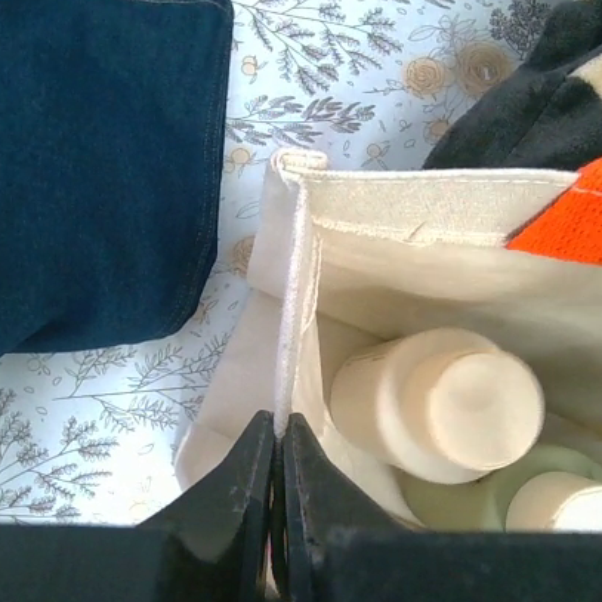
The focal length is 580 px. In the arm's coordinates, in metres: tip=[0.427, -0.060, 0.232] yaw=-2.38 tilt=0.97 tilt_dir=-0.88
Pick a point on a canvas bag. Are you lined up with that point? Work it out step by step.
Canvas bag: pixel (349, 234)
Where the gripper would land if it went straight down: (241, 414)
Error right in the image: about 0.021 m
Error up in the image: about 0.051 m
Image right, in the arm's axes = (cos(yaw), sin(yaw)) = (cos(-2.38), sin(-2.38)) = (-0.724, -0.690)
Image up, in the arm's axes = (-sin(yaw), cos(yaw)) = (0.690, -0.724)
Move = error right * image right + error up * image up = 0.021 * (-0.724, -0.690) + 0.051 * (0.690, -0.724) = (0.020, -0.051) m
Goal = tip + move = (0.427, -0.060) + (0.020, -0.051) = (0.447, -0.111) m
Distance to move = sqrt(0.020^2 + (-0.051)^2) = 0.055 m
Lined up (within 0.02 m)? 0.055 >= 0.02, so no
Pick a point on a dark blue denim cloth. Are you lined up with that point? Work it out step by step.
Dark blue denim cloth: pixel (14, 185)
Where the gripper would land if it went straight down: (241, 414)
Error right in the image: about -0.116 m
Error up in the image: about 0.112 m
Image right, in the arm's axes = (cos(yaw), sin(yaw)) = (cos(-2.38), sin(-2.38)) = (-0.724, -0.690)
Image up, in the arm's axes = (-sin(yaw), cos(yaw)) = (0.690, -0.724)
Move = error right * image right + error up * image up = -0.116 * (-0.724, -0.690) + 0.112 * (0.690, -0.724) = (0.161, -0.001) m
Goal = tip + move = (0.427, -0.060) + (0.161, -0.001) = (0.588, -0.061) m
Distance to move = sqrt(0.161^2 + (-0.001)^2) = 0.161 m
Lined up (within 0.02 m)? 0.161 >= 0.02, so no
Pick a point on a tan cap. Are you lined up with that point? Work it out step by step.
Tan cap: pixel (556, 500)
Where the gripper would land if it went straight down: (241, 414)
Error right in the image: about 0.119 m
Error up in the image: about -0.032 m
Image right, in the arm's axes = (cos(yaw), sin(yaw)) = (cos(-2.38), sin(-2.38)) = (-0.724, -0.690)
Image up, in the arm's axes = (-sin(yaw), cos(yaw)) = (0.690, -0.724)
Move = error right * image right + error up * image up = 0.119 * (-0.724, -0.690) + (-0.032) * (0.690, -0.724) = (-0.108, -0.059) m
Goal = tip + move = (0.427, -0.060) + (-0.108, -0.059) = (0.319, -0.119) m
Distance to move = sqrt((-0.108)^2 + (-0.059)^2) = 0.123 m
Lined up (within 0.02 m)? 0.123 >= 0.02, so no
